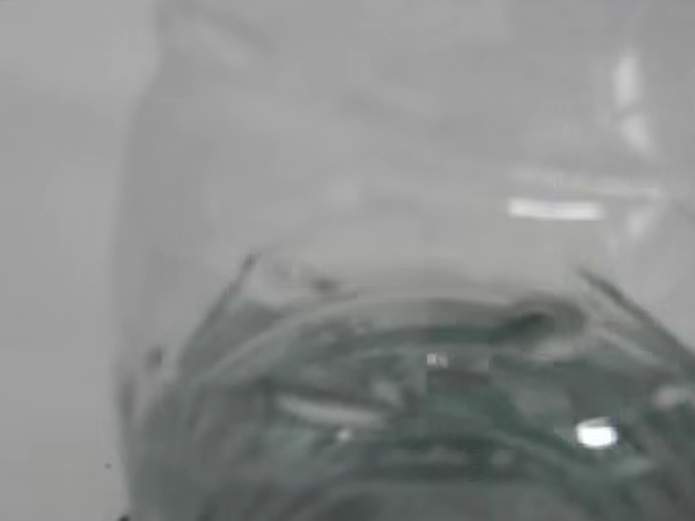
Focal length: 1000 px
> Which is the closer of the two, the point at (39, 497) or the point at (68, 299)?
The point at (39, 497), I think.
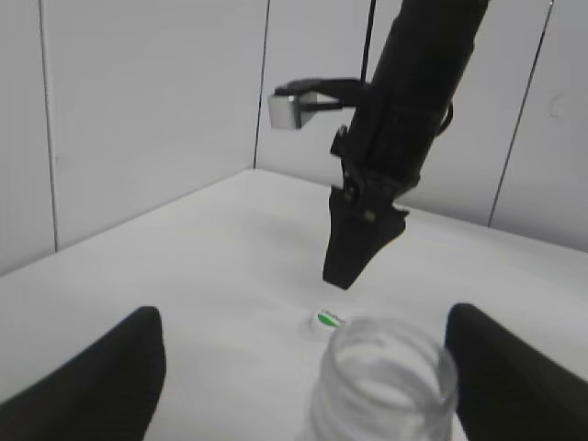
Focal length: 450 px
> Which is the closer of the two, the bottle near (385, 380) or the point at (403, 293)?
The bottle near (385, 380), I think.
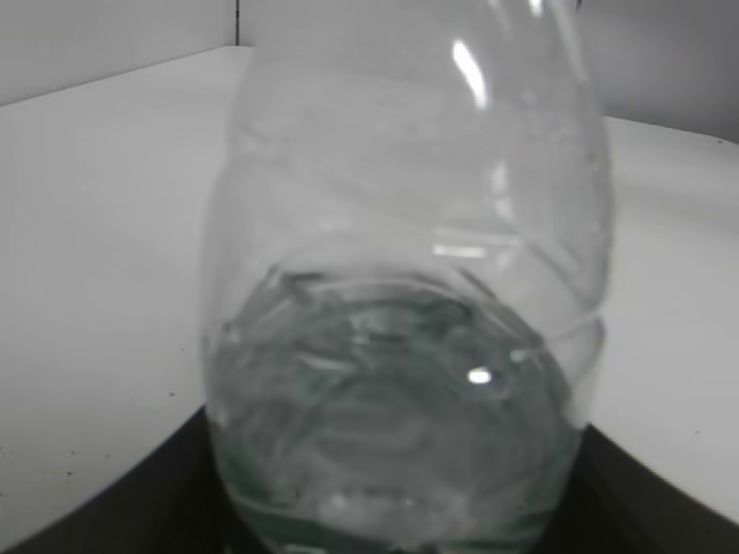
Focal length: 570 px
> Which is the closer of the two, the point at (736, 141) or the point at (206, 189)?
The point at (206, 189), I think.
